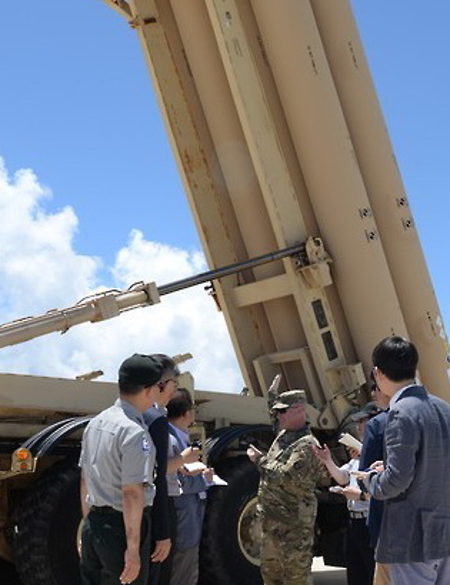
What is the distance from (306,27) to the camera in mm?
9277

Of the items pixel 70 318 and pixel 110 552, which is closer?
pixel 110 552

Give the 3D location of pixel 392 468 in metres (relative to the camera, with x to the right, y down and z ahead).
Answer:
(0.67, 0.71, 4.40)

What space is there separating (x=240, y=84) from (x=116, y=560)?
5223mm

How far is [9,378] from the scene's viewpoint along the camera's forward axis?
8087 millimetres

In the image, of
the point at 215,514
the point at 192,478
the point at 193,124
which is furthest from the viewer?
the point at 193,124

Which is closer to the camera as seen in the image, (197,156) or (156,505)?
(156,505)

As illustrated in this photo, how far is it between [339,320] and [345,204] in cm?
100

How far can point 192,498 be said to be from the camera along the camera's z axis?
22.2 feet

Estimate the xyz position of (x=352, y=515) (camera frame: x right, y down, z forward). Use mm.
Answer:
(750, 1319, 6484)

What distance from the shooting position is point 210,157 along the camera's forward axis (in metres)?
9.80

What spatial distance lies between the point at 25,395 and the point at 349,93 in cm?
388

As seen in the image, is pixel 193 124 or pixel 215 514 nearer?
pixel 215 514

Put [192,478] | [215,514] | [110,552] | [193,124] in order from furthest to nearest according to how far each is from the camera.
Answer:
[193,124]
[215,514]
[192,478]
[110,552]

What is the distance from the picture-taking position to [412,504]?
4.44m

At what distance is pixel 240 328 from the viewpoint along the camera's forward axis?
976 centimetres

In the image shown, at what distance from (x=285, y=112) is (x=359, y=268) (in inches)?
58.9

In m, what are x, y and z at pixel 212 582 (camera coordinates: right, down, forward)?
(-0.10, 2.18, 8.23)

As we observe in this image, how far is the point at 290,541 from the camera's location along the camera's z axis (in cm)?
662

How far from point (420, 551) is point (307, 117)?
18.0 feet

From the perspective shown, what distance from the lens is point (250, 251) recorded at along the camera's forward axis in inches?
381

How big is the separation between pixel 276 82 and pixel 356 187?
114 cm

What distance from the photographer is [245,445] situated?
896cm
